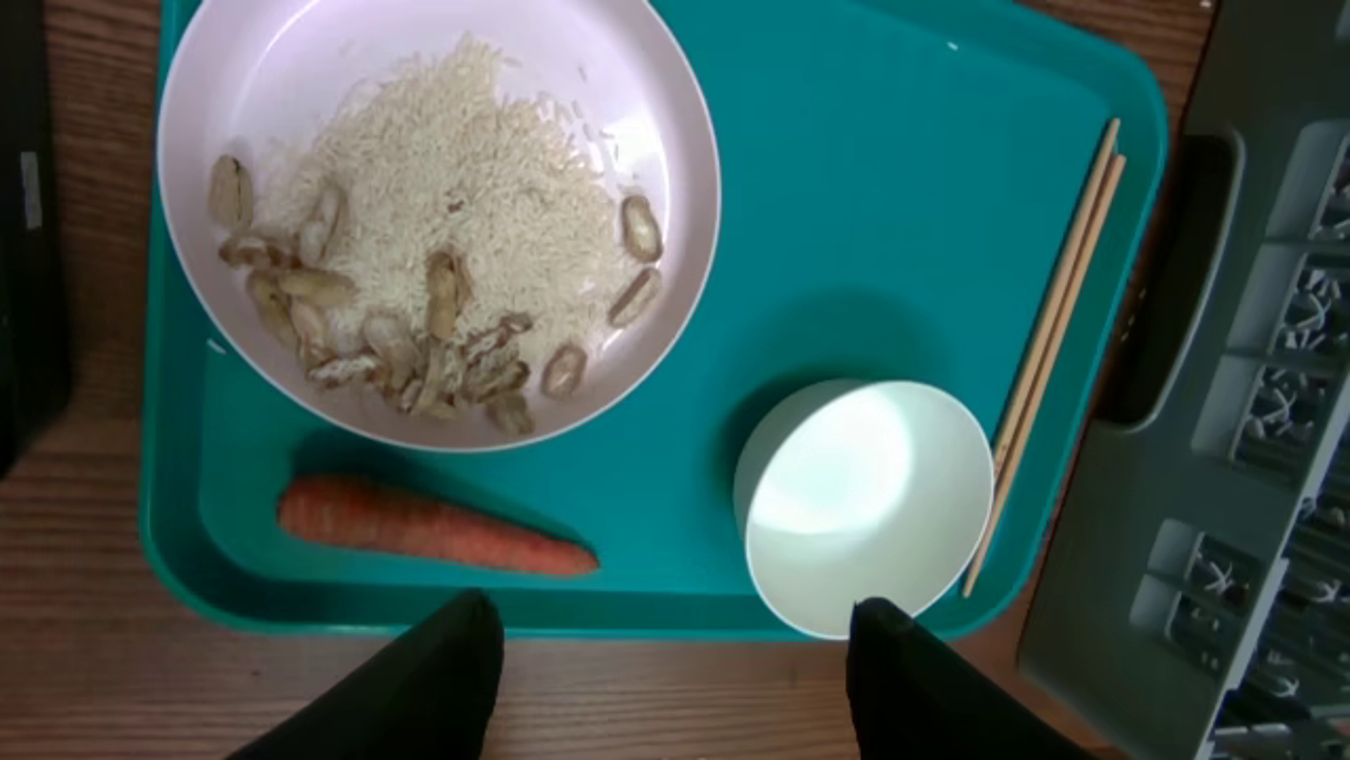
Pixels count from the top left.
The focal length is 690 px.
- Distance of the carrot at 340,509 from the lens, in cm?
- approx. 24.6 cm
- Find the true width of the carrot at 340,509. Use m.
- approx. 0.021 m
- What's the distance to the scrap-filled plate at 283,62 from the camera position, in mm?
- approx. 224 mm
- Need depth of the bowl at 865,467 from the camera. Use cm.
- approx. 33.4 cm
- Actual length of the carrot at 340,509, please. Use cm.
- approx. 11.7 cm
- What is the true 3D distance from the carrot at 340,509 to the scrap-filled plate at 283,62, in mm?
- approx. 153 mm
